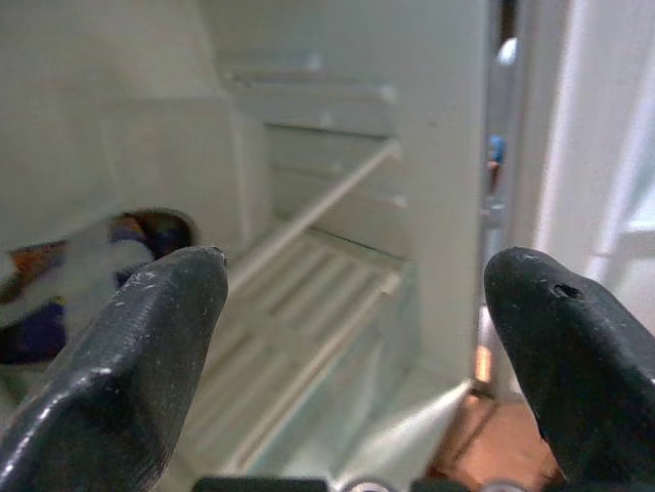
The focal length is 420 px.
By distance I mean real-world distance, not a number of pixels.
Question: What is the direct line distance between pixel <523, 86> and pixel <173, 337>?
Answer: Around 36.2 centimeters.

Question: Could you estimate how far pixel <523, 86> is from the camera?
Answer: Around 34.5 centimeters.

Question: Which has the larger distance to the camera, pixel <415, 438> or pixel <537, 164>?
Answer: Pixel <415, 438>.

Question: i need the depth for pixel <583, 207>
Answer: Around 37.6 centimeters.

